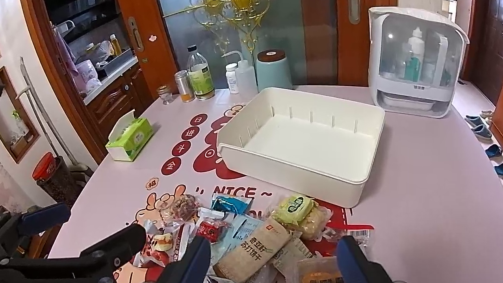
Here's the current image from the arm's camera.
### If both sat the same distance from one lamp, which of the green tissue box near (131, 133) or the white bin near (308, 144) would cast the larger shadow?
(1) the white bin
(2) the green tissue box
1

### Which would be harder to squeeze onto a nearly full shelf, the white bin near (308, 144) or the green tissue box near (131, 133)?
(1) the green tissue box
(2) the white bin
2

